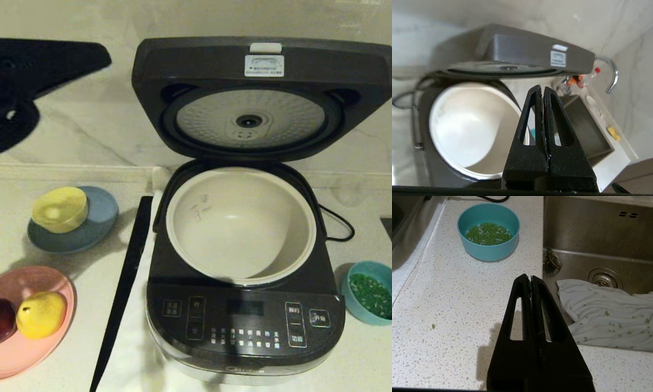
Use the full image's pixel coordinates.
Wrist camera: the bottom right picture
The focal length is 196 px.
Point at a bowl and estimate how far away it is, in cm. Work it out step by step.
Pixel: (488, 230)
Opposite edges: (459, 232), (518, 232)
Size in the image = 518 - 459 = 59 px
Real size ≈ 10.6 cm
Distance from the camera = focal length * real size / size in the image = 196 * 10.6 / 59 = 35.2 cm
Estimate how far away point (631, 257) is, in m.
0.62
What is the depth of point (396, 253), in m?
0.33
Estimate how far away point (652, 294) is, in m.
0.56
